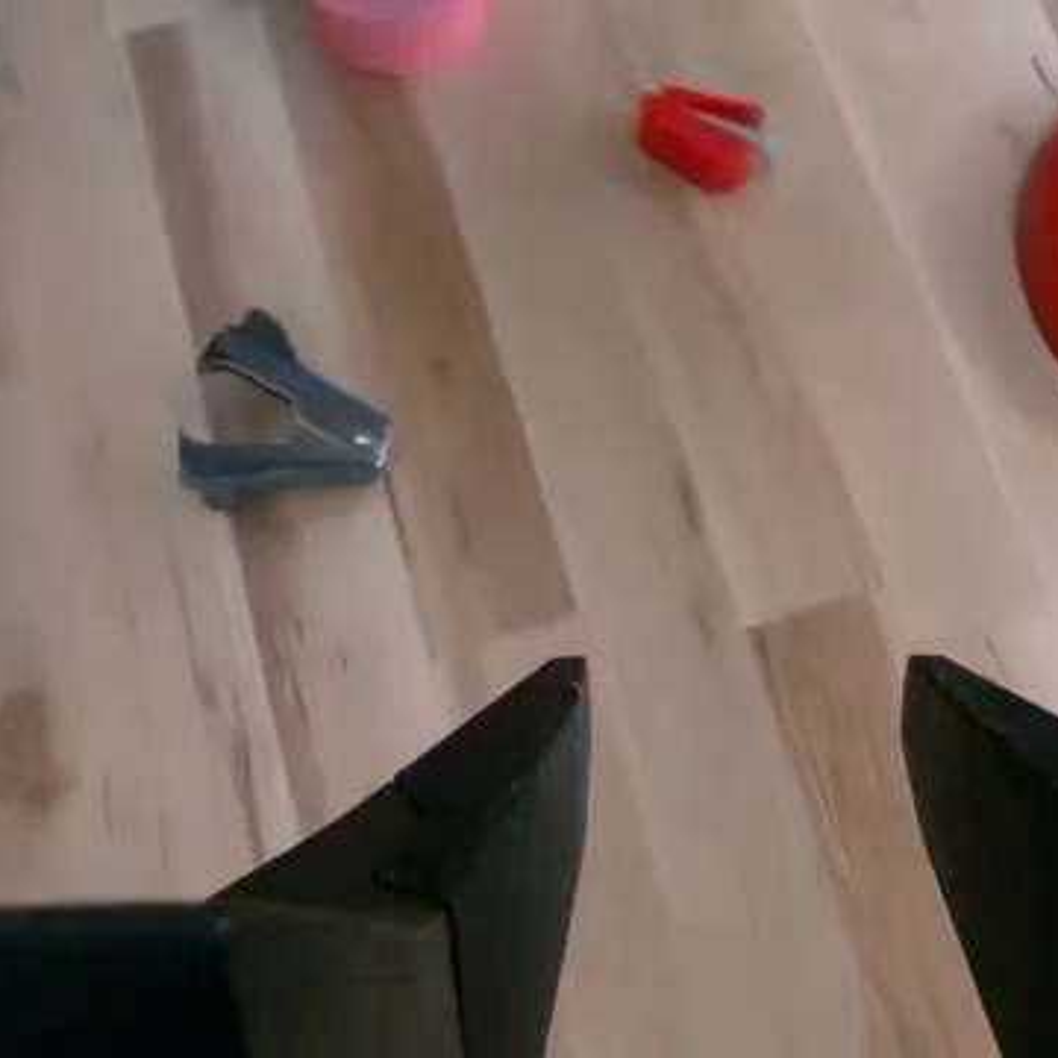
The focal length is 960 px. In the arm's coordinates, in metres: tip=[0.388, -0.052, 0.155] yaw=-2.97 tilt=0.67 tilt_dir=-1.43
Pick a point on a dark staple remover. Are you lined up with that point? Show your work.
Dark staple remover: at (342, 436)
Spot straight below the gripper: (692, 778)
Gap right in the image ≈ -0.100 m
Gap up in the image ≈ 0.092 m
Image right, in the arm's axes = (cos(yaw), sin(yaw)) = (cos(-2.97), sin(-2.97)) = (-0.985, -0.171)
Image up, in the arm's axes = (-sin(yaw), cos(yaw)) = (0.171, -0.985)
Move = gap right × image right + gap up × image up = -0.100 × (-0.985, -0.171) + 0.092 × (0.171, -0.985) = (0.114, -0.074) m
Goal = tip + move = (0.388, -0.052) + (0.114, -0.074) = (0.502, -0.126) m
Distance to move = √(0.114² + (-0.074)²) = 0.136 m
Lined up (within 0.02 m)? 0.136 ≥ 0.02, so no
